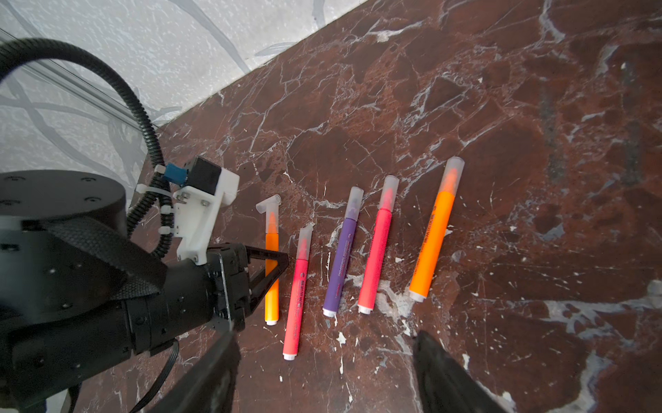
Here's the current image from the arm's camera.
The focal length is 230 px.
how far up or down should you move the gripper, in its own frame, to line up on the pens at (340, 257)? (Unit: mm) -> The gripper's vertical error to the pens at (340, 257), expressed in its own frame, is 72 mm down.
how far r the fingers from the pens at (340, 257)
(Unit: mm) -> The fingertips are 161 mm from the pens at (340, 257).
